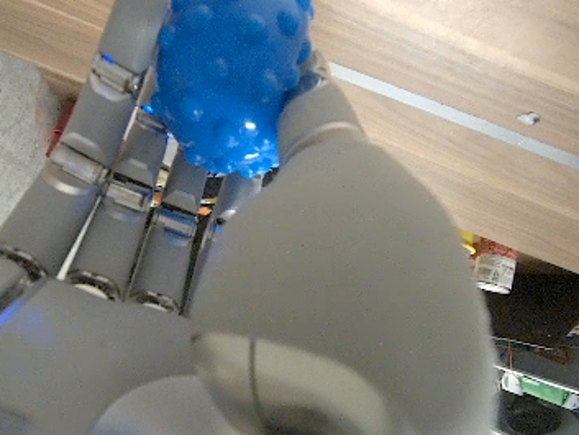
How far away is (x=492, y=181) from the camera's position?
1.601ft

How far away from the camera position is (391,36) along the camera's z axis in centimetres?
30.4

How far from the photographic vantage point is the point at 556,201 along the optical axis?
19.52 inches

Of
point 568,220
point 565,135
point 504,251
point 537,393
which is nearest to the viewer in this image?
point 565,135

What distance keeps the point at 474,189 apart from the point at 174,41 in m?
0.495

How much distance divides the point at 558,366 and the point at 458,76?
223.2cm

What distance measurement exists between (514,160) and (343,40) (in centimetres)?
23.0

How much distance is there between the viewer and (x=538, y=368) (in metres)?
2.100

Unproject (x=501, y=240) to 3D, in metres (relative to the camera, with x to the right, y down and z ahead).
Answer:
(0.335, 0.035, 0.676)

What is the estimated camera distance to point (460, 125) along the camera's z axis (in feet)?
1.297

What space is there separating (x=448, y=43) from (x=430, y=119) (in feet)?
0.336

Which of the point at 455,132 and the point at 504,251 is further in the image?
the point at 504,251

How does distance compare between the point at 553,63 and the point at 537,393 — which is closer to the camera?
the point at 553,63

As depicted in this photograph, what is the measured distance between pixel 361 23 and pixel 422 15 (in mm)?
42

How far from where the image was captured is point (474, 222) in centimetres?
63.5

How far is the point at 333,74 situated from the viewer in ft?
1.184

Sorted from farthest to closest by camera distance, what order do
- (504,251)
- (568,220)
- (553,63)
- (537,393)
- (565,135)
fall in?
1. (537,393)
2. (504,251)
3. (568,220)
4. (565,135)
5. (553,63)

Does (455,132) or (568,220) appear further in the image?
(568,220)

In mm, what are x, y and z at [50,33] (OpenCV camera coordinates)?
(-299, -213, 406)

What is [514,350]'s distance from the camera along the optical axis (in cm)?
220.9

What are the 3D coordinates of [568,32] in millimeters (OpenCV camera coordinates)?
(172, -109, 271)

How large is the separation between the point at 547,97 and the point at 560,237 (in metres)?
0.334

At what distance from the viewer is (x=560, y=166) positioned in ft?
1.381
